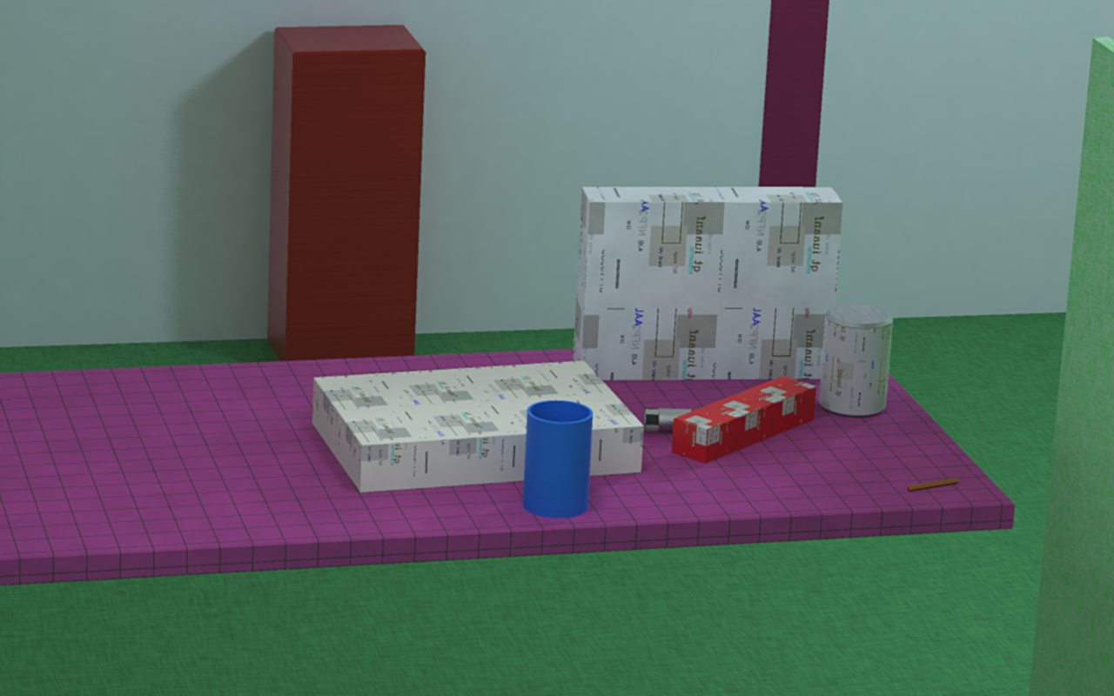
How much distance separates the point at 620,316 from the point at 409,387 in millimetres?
302

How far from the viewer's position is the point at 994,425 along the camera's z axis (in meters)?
6.37

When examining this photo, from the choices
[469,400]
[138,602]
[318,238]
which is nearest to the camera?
[469,400]

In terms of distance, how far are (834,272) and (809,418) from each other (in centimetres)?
18.8

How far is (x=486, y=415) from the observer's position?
4.05 m

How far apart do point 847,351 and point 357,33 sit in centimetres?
231.7

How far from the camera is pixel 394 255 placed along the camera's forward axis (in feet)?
21.06

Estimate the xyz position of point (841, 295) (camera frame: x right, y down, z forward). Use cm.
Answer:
(50.2, -9.3, 682.0)

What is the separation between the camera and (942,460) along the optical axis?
413.8cm

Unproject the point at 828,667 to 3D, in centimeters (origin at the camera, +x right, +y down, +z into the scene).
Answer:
(38.0, 44.9, 541.9)

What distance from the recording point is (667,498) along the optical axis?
157.33 inches

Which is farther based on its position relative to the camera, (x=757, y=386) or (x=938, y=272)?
(x=938, y=272)

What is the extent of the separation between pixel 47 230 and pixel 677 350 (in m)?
2.35

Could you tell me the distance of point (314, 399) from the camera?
13.569ft

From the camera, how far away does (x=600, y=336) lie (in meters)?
4.30

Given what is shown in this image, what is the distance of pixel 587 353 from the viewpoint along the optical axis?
4.31 m

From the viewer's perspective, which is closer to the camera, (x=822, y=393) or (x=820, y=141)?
(x=822, y=393)
